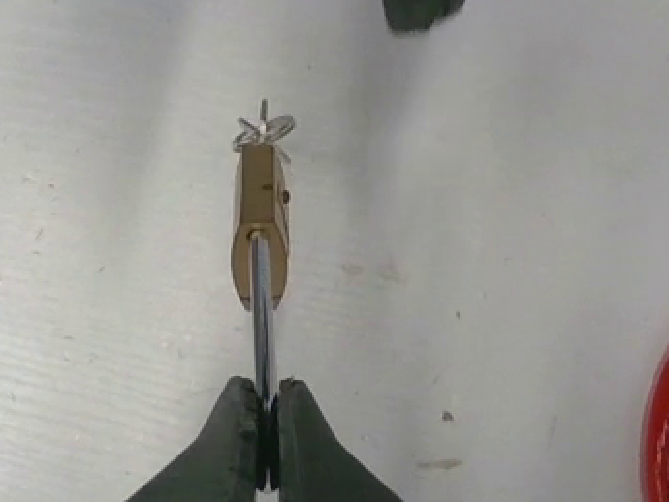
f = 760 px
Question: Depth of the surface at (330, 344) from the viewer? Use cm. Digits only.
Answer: 25.9

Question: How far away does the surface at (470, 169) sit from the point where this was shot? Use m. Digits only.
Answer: 0.274

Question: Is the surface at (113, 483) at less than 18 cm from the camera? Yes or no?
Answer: no

